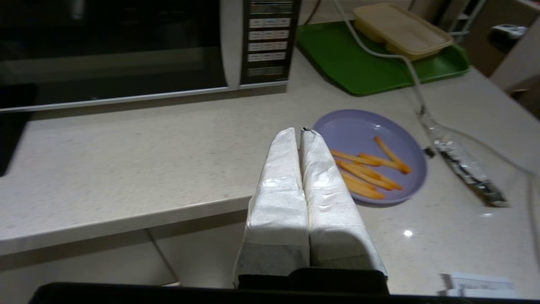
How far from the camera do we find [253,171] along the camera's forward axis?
0.41 m

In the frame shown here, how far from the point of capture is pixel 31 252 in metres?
0.35

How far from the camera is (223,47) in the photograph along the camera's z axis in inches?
16.67

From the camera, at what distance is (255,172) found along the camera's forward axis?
1.331 feet
